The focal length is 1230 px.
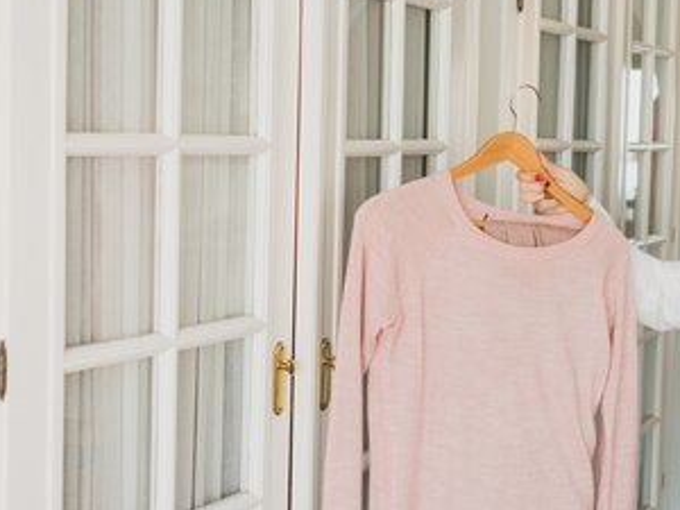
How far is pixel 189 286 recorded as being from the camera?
2037mm

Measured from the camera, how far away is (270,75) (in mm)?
2139

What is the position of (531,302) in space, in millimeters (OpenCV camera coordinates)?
(341, 85, 2204)

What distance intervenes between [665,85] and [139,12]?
2.77 m

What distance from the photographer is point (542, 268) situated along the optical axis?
2201mm

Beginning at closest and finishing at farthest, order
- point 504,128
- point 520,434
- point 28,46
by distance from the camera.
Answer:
point 28,46, point 520,434, point 504,128

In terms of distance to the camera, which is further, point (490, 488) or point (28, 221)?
point (490, 488)

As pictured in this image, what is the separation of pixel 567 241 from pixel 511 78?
0.90m

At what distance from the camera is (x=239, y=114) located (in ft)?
6.93

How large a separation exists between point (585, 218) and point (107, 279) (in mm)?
908

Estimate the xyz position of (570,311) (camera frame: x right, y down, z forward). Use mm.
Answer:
(411, 101, 2209)

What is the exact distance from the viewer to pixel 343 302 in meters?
2.22

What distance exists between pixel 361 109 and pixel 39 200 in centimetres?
93

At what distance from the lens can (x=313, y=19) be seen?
2217mm

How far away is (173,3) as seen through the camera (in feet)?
6.26

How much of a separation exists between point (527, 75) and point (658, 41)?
126 centimetres

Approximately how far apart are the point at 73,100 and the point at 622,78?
2359mm

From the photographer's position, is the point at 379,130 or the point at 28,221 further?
the point at 379,130

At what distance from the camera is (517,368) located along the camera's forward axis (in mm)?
2219

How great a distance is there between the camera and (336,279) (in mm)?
2355

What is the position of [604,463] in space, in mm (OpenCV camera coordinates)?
(483, 381, 2268)

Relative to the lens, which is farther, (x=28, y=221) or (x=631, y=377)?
(x=631, y=377)

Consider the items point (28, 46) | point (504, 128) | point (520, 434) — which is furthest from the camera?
point (504, 128)
